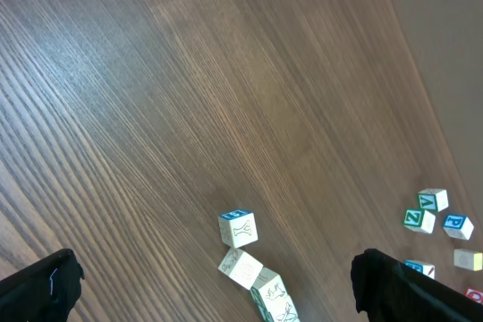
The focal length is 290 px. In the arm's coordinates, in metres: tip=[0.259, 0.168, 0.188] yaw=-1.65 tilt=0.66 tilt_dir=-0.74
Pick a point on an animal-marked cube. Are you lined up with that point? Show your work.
Animal-marked cube: at (236, 223)
Going straight down, the gripper lands at: (129, 205)
Error right in the picture ~ 0.103 m
Error up in the picture ~ -0.019 m
Picture right, in the arm's axes = (cos(yaw), sin(yaw)) = (cos(-1.65), sin(-1.65)) = (-0.079, -0.997)
Picture up, in the arm's axes = (-sin(yaw), cos(yaw)) = (0.997, -0.079)
Move = error right * picture right + error up * picture up = 0.103 * (-0.079, -0.997) + (-0.019) * (0.997, -0.079) = (-0.027, -0.101) m
New position = tip + move = (0.259, 0.168) + (-0.027, -0.101) = (0.232, 0.067) m
Distance to move = sqrt((-0.027)**2 + (-0.101)**2) = 0.105 m
Lined up (within 0.02 m)? 0.105 >= 0.02, so no
